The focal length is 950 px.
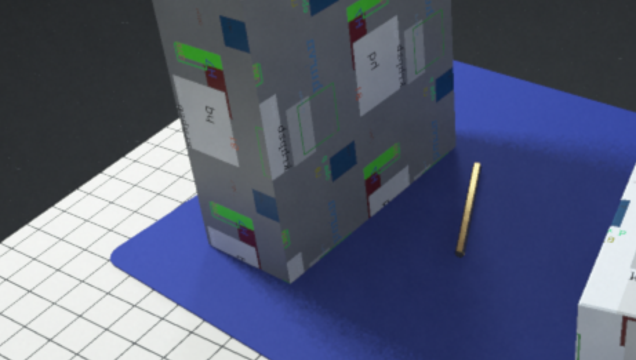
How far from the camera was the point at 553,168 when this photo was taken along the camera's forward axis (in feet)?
1.774

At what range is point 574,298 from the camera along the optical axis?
0.451 meters

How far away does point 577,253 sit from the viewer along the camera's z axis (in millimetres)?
478

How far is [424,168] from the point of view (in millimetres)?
550

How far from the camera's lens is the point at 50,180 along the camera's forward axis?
7.076 ft

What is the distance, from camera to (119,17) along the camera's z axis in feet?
9.419

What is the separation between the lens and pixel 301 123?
0.451 m
